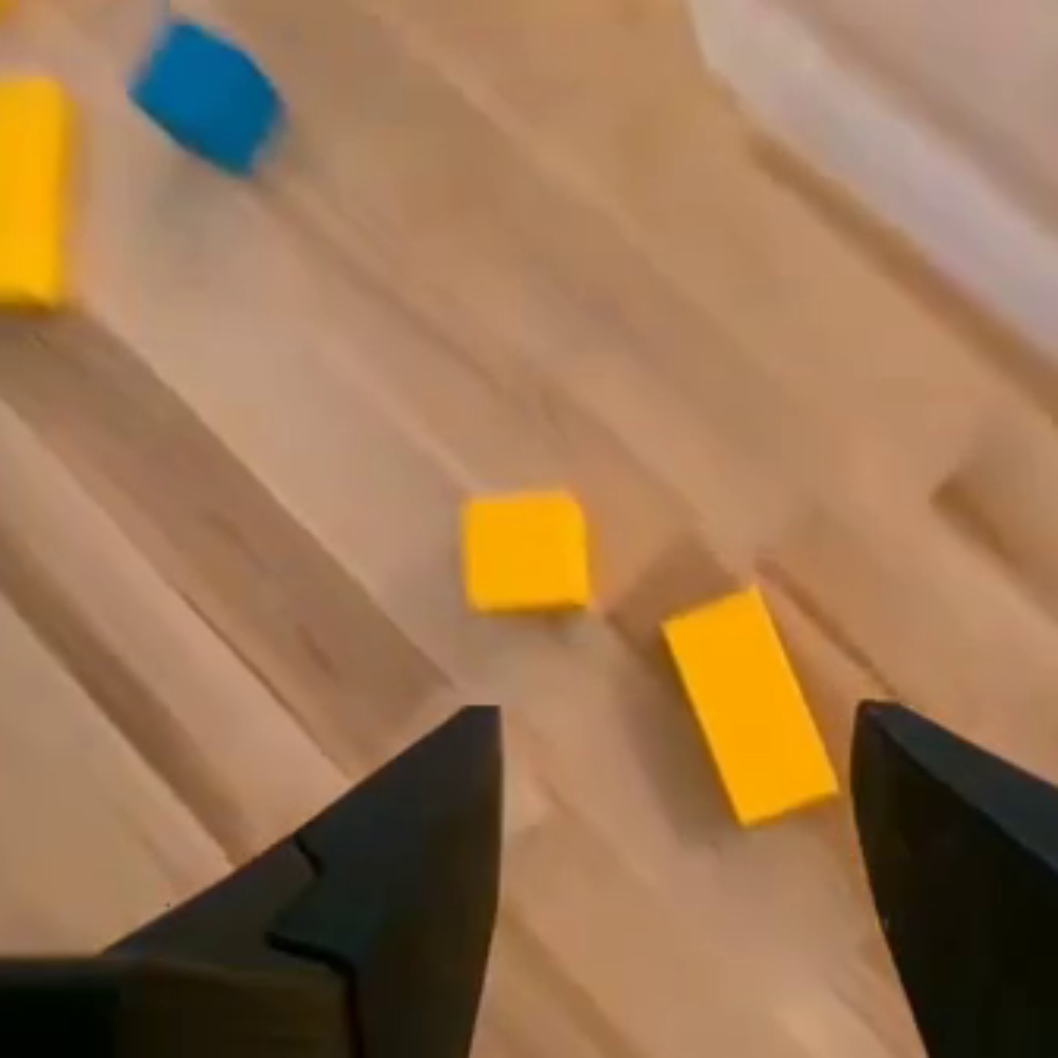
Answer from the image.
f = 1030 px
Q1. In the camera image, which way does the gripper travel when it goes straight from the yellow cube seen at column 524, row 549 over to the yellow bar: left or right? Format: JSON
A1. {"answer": "right"}

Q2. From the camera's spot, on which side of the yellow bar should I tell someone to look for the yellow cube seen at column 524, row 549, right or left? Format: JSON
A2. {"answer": "left"}

